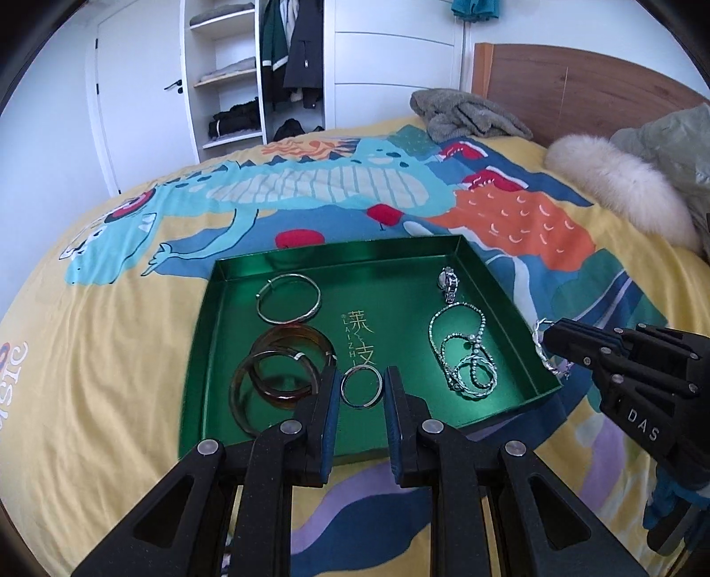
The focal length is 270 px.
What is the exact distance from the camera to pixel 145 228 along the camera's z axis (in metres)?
0.414

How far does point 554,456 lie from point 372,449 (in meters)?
0.161

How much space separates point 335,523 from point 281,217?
392 mm

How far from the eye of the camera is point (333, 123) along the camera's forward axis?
3.853 ft

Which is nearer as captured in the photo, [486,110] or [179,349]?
[179,349]

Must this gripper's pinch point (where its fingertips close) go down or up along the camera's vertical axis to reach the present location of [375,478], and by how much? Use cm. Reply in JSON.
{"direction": "down", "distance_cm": 8.8}

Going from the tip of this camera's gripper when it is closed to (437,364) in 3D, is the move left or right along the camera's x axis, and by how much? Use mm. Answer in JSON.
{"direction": "right", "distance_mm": 68}

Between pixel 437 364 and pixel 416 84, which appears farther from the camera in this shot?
pixel 416 84

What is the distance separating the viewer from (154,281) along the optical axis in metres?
0.299

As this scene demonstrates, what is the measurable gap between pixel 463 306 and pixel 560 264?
0.540 feet

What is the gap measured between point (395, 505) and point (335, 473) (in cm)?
4.9

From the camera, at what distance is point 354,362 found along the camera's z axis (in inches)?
9.11

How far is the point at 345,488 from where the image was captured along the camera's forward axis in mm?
156

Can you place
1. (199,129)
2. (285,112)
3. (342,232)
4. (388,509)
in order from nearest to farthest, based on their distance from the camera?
(388,509) < (342,232) < (199,129) < (285,112)

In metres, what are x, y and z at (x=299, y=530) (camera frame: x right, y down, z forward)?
(-0.041, 0.153, 0.133)

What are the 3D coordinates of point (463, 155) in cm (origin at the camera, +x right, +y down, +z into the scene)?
(24.2, -34.7, 54.4)

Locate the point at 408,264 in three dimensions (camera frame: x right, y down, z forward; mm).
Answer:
(57, -46, 323)

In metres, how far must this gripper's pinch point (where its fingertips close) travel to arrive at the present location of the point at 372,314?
0.142

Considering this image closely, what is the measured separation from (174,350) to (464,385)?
27.8cm

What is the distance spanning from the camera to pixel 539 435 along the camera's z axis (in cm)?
17.7

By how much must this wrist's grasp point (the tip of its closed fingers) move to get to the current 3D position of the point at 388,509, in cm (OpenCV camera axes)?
(1.9, 10.6, 1.6)

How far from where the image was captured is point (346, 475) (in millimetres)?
164

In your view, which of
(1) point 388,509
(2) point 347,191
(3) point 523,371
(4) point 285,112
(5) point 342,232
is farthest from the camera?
(4) point 285,112

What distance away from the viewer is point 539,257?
30.6cm

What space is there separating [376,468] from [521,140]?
78.7cm

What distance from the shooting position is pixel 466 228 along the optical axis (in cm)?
36.7
